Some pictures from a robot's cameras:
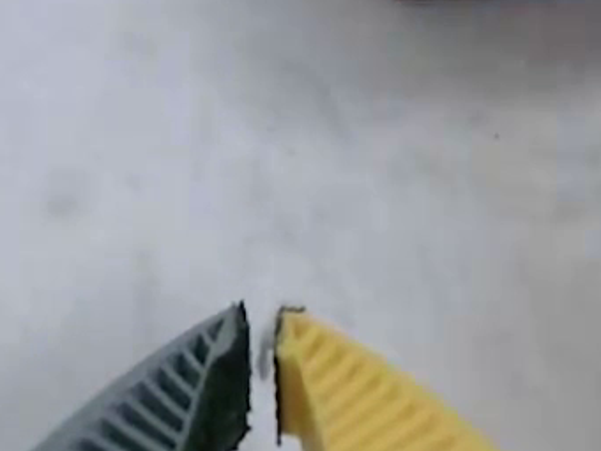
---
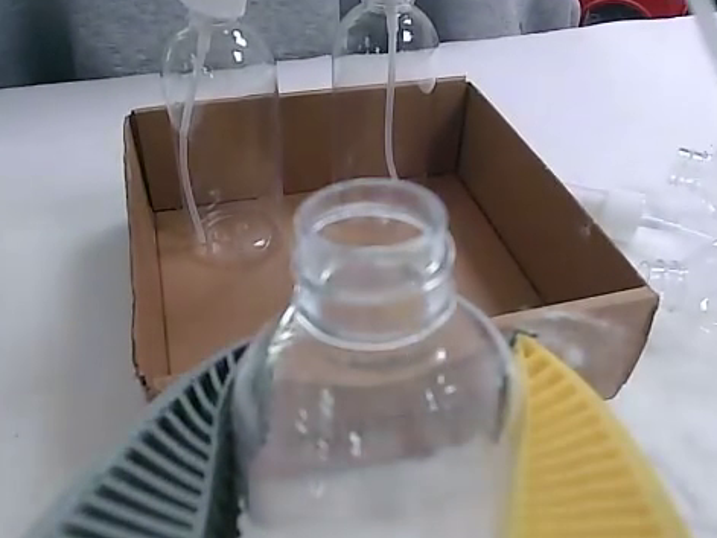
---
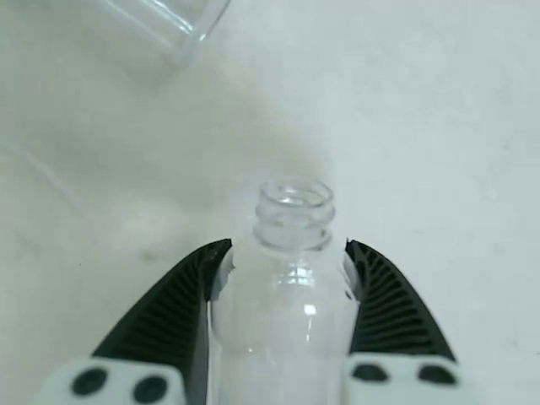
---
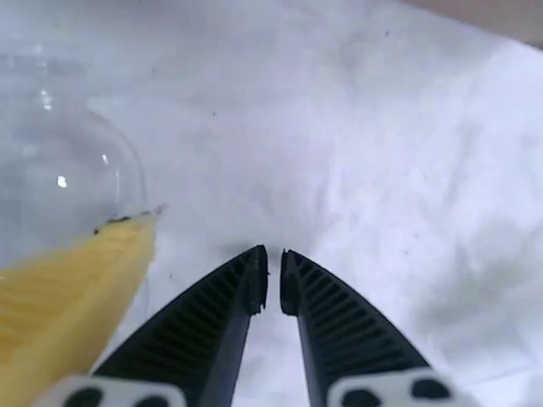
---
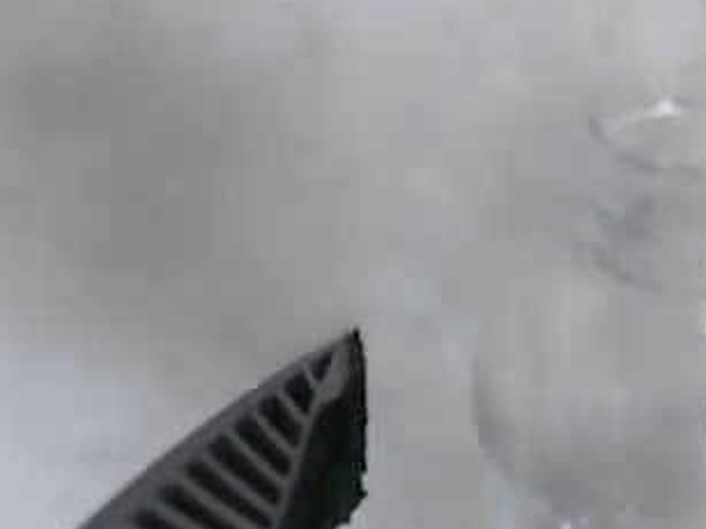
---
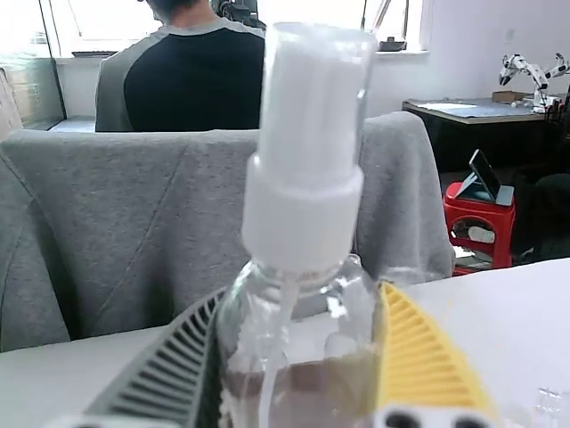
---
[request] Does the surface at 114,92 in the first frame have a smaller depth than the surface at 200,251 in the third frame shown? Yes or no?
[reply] No.
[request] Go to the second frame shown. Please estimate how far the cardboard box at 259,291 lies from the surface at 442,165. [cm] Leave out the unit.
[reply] 11.5
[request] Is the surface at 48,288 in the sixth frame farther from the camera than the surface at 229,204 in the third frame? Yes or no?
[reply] Yes.
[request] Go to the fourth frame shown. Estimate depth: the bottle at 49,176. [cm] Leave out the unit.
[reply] 13.6
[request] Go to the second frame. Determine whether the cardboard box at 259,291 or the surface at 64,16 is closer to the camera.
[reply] cardboard box at 259,291
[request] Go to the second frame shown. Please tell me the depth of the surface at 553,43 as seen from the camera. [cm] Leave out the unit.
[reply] 48.2
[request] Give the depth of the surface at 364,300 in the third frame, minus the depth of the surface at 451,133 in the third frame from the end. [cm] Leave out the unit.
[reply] -4.5
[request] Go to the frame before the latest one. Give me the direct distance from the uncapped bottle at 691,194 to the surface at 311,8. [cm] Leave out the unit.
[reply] 4.9
